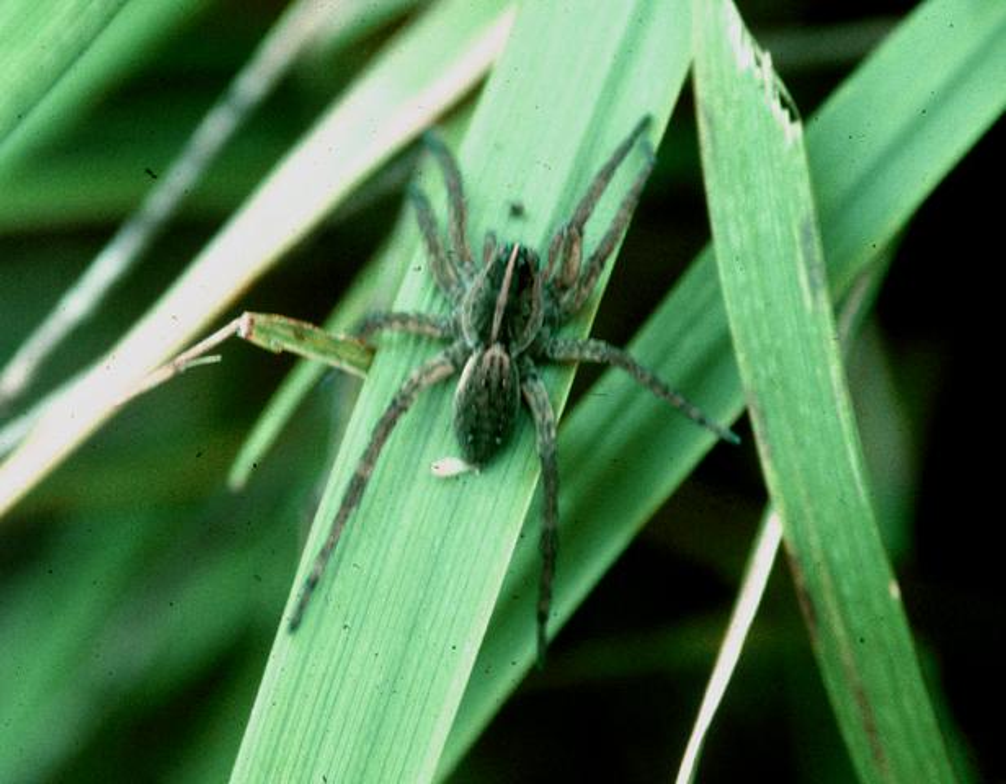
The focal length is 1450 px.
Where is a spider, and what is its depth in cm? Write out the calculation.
Pixel: (503, 342)
Edges: (293, 631), (640, 121)
Apparent size = √((640 − 293)² + (631 − 121)²) = 617 px
Physical size ≈ 3.3 cm
Distance = focal length × physical size / apparent size = 1450 × 3.3 / 617 = 7.8 cm
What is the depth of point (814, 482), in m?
0.064
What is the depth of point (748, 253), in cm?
6.7
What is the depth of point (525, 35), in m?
0.074
